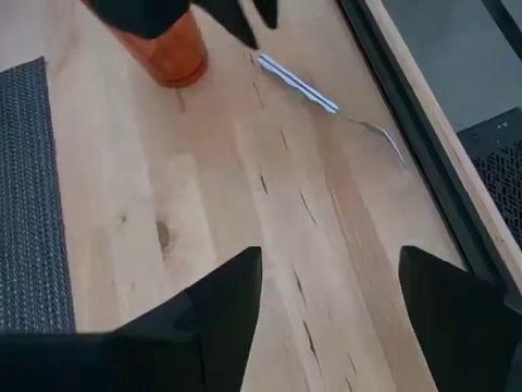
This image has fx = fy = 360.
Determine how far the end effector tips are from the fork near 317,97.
24.9cm

